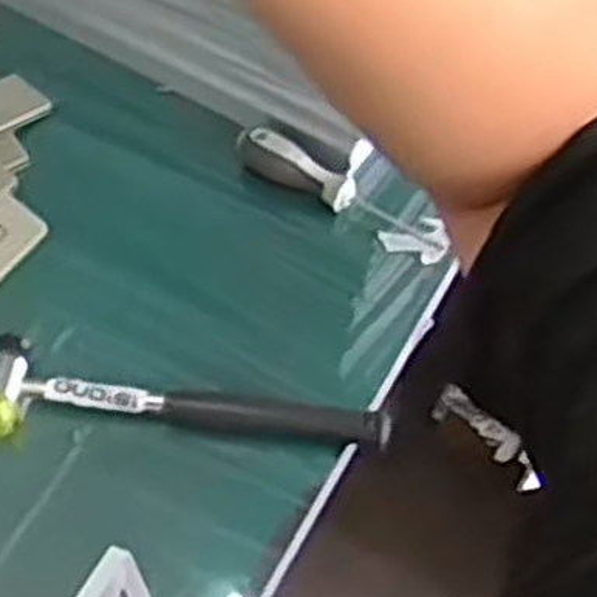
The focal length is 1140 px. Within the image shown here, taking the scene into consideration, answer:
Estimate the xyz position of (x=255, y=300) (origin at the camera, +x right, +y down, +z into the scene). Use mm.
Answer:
(-35, 3, 959)

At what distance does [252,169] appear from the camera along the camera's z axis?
0.81 meters

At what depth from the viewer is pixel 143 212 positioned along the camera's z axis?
967 mm

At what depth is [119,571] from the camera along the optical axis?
1.512 feet

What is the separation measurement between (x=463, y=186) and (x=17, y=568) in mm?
452

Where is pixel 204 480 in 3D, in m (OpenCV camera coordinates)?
(-0.058, 0.111, 0.694)

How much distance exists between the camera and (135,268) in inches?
39.97

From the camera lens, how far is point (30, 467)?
0.69m

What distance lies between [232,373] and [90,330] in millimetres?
149

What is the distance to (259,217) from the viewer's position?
88.3 centimetres

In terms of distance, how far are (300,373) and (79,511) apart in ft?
1.07

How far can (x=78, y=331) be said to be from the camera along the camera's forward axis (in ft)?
3.59

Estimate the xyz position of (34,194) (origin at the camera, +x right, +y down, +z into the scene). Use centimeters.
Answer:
(-22.8, -8.8, 100.9)

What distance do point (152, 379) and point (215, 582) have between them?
0.41 m

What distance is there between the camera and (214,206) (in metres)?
0.91

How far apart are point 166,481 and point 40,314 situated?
1.465 feet

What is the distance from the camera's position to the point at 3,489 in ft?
2.28
